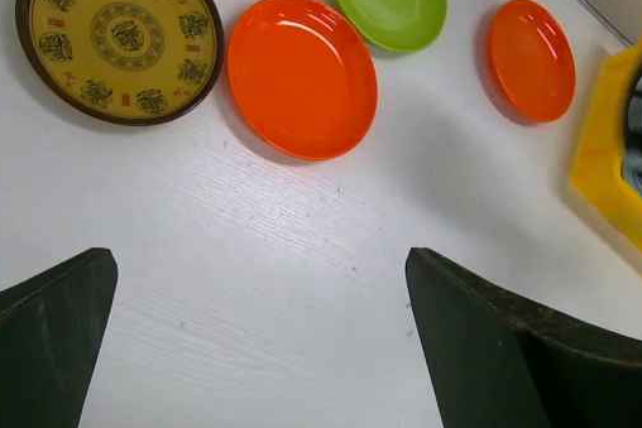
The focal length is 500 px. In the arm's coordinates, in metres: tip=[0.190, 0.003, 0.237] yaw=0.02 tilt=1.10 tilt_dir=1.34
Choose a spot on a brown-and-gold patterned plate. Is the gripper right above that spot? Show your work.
Brown-and-gold patterned plate: at (120, 32)
Going straight down, the gripper lands at: (128, 271)
Error right in the image ≈ -0.013 m
Error up in the image ≈ 0.179 m
Image right, in the arm's axes = (cos(yaw), sin(yaw)) = (cos(0.02), sin(0.02)) = (1.000, 0.020)
Image up, in the arm's axes = (-sin(yaw), cos(yaw)) = (-0.020, 1.000)
Move = error right × image right + error up × image up = -0.013 × (1.000, 0.020) + 0.179 × (-0.020, 1.000) = (-0.017, 0.179) m
New position = tip + move = (0.190, 0.003) + (-0.017, 0.179) = (0.173, 0.182) m
Length of the move = √((-0.017)² + 0.179²) = 0.180 m
Lined up (within 0.02 m)? 0.180 ≥ 0.02, so no
